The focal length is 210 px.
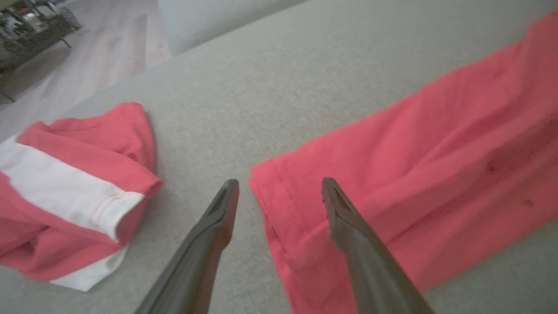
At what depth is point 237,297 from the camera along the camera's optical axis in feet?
0.437

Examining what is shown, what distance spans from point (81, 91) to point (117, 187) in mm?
1495

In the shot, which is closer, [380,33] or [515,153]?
[515,153]

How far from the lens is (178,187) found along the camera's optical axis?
18.3cm

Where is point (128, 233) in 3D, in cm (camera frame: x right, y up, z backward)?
(-10.7, -5.9, -15.1)

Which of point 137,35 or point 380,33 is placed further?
point 137,35

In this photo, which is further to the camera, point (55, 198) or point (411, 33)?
point (411, 33)

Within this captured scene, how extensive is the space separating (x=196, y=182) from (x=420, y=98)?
19.4 centimetres

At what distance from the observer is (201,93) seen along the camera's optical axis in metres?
0.254

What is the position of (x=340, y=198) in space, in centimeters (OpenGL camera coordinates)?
(2.6, -2.0, -8.8)

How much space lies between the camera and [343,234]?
7.6 cm

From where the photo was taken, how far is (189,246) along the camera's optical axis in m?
0.069

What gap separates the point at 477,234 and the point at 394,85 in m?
0.137

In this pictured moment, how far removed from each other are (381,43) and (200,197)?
25.1 cm

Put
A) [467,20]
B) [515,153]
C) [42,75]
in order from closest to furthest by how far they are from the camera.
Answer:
[515,153] < [467,20] < [42,75]

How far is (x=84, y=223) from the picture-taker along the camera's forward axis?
13.3cm

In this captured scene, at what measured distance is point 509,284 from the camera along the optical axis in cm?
12.0

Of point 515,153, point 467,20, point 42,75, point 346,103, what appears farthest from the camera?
point 42,75

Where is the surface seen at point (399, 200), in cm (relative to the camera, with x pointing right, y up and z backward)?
(6.7, -2.8, -11.7)

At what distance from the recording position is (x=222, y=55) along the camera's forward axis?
30.3cm

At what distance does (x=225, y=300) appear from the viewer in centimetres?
13.3

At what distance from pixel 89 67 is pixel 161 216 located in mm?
1764

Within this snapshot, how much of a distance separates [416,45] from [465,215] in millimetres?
191
